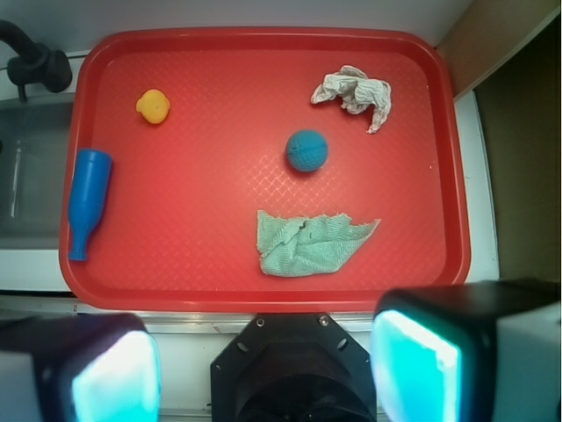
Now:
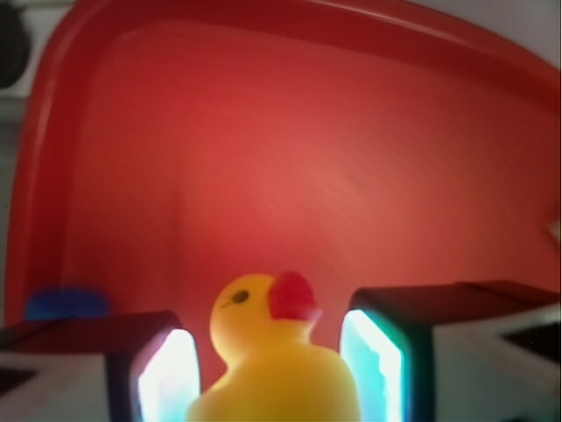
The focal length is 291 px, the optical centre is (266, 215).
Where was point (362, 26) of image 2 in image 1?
[206, 34]
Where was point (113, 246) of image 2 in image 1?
[115, 138]
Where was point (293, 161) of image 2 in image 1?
[188, 91]
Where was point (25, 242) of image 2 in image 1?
[78, 134]
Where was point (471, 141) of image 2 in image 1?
[267, 68]
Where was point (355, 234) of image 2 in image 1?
[220, 116]
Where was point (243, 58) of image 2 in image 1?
[162, 56]
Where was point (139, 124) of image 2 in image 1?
[123, 88]
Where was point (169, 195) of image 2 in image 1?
[137, 113]
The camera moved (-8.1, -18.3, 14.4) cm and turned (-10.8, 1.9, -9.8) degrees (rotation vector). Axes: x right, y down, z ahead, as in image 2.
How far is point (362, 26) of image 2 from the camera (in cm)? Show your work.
In image 1: (206, 34)
Lens distortion: too large to triangulate
Depth ≈ 12.6 cm
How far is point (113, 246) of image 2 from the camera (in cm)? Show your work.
In image 1: (115, 138)
Lens distortion: small
Corrected for the turn = (115, 138) rotated by (10.8, -1.9, 9.8) degrees = (111, 45)
Shift in y = 45 − 246 = -201 px
Pixels from centre = 45 − 215 = -170 px
Depth = (focal length × move down − pixels from centre × move ahead) ÷ shift = (291 × (-18.3) − (-170) × 14.4) ÷ (-201) = (-5325.3 − (-2448)) ÷ (-201) = -2877.3 ÷ (-201) = 14.3 cm
